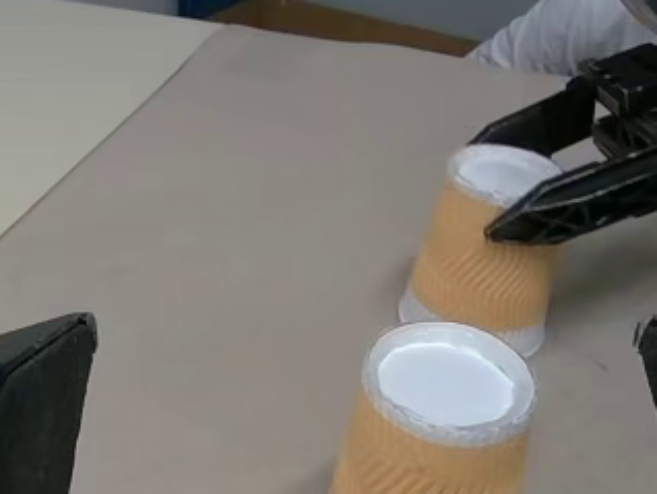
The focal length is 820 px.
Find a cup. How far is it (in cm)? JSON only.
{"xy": [467, 280], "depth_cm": 35.8}
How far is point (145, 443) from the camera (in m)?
0.323
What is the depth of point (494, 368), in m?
0.250
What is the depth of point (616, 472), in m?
0.324
